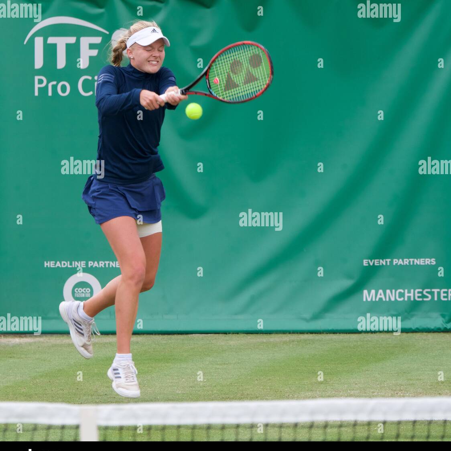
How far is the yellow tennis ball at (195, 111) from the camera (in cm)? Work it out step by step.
Opposite edges: (185, 111), (202, 111)
True size ≈ 9.3 cm
Size in the image = 202 − 185 = 17 px
Focal length ≈ 1660 px
Distance from the camera = focal length × true size / size in the image = 1660 × 9.3 / 17 = 908.1 cm
